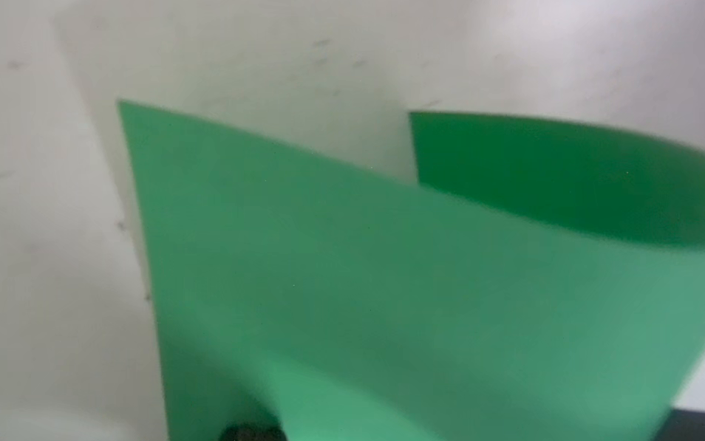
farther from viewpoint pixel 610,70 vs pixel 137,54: pixel 610,70
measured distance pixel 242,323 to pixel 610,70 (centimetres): 7.9
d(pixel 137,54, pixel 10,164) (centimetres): 2.0
